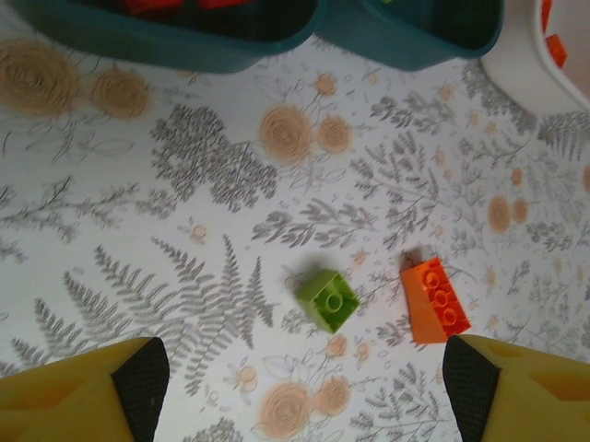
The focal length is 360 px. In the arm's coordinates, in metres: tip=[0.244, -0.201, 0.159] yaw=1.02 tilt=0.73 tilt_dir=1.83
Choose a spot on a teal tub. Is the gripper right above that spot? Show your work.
Teal tub: pixel (404, 34)
Going straight down, the gripper lands at: (179, 290)
Offset right in the image: about 0.125 m
Offset up in the image: about 0.161 m
Image right, in the arm's axes = (cos(yaw), sin(yaw)) = (cos(1.02), sin(1.02)) = (0.523, 0.852)
Image up, in the arm's axes = (-sin(yaw), cos(yaw)) = (-0.852, 0.523)
Move = offset right * image right + offset up * image up = 0.125 * (0.523, 0.852) + 0.161 * (-0.852, 0.523) = (-0.072, 0.191) m
New position = tip + move = (0.244, -0.201) + (-0.072, 0.191) = (0.172, -0.010) m
Length of the move = sqrt((-0.072)^2 + 0.191^2) = 0.204 m
Lined up (within 0.02 m)? 0.204 >= 0.02, so no
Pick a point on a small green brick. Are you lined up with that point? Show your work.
Small green brick: pixel (326, 296)
Going straight down, the gripper lands at: (179, 290)
Offset right in the image: about 0.093 m
Offset up in the image: about -0.010 m
Image right, in the arm's axes = (cos(yaw), sin(yaw)) = (cos(1.02), sin(1.02)) = (0.523, 0.852)
Image up, in the arm's axes = (-sin(yaw), cos(yaw)) = (-0.852, 0.523)
Move = offset right * image right + offset up * image up = 0.093 * (0.523, 0.852) + (-0.010) * (-0.852, 0.523) = (0.057, 0.074) m
New position = tip + move = (0.244, -0.201) + (0.057, 0.074) = (0.301, -0.127) m
Length of the move = sqrt(0.057^2 + 0.074^2) = 0.093 m
Lined up (within 0.02 m)? 0.093 >= 0.02, so no
